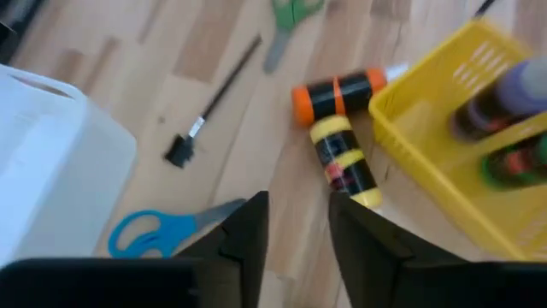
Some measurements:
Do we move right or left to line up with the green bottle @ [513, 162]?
Right.
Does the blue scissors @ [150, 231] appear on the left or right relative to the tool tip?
Left.
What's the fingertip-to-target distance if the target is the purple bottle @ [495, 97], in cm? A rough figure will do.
16 cm.
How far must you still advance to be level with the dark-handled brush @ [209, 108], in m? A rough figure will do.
0.17 m.
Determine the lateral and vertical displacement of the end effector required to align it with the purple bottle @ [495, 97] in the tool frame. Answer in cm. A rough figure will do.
14 cm to the right, 3 cm up.
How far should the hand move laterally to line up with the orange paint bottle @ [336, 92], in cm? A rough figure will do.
4 cm to the right.
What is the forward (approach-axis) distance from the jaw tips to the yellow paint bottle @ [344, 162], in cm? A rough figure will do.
10 cm.
